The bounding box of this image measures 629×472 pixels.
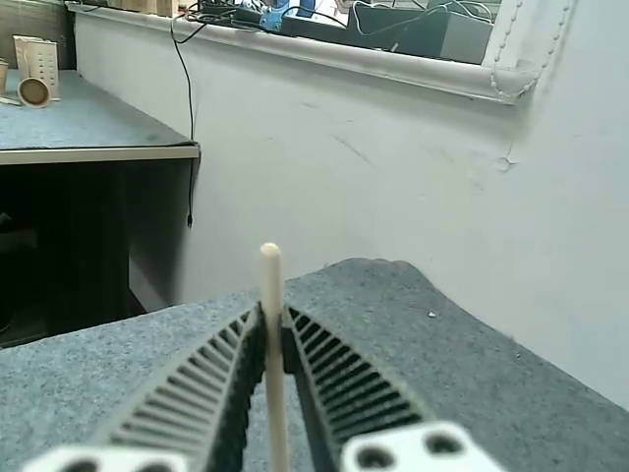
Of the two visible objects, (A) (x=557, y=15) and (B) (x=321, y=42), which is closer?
(A) (x=557, y=15)

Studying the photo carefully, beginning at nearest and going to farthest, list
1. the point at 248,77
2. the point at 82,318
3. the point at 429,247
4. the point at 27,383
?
1. the point at 27,383
2. the point at 429,247
3. the point at 248,77
4. the point at 82,318

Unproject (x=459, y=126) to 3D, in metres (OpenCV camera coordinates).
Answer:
(0.167, -0.128, 0.509)

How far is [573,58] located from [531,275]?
214 millimetres

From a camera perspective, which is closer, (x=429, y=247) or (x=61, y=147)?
(x=429, y=247)

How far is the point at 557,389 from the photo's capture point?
412 millimetres

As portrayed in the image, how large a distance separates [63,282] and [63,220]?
16.3cm

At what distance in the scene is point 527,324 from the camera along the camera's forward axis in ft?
1.562

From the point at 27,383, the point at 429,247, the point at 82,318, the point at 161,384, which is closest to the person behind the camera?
the point at 161,384

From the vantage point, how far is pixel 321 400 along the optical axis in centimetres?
9.0

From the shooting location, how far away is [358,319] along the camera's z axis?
0.459m

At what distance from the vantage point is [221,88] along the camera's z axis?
2.941ft

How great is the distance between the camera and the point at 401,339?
44.2cm

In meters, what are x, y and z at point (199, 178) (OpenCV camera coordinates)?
(-0.262, -0.137, 1.015)

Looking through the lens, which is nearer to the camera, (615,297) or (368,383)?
(368,383)

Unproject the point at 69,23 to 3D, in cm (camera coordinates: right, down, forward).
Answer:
(-87.5, -77.1, 159.1)

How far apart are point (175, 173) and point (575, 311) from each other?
92.8 cm

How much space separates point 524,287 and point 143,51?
1.090 meters

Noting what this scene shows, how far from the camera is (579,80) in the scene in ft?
1.354

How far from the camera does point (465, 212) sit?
0.516m

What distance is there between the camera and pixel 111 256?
103.0 cm

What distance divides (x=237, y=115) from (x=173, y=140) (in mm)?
220

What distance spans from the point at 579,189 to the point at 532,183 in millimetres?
44
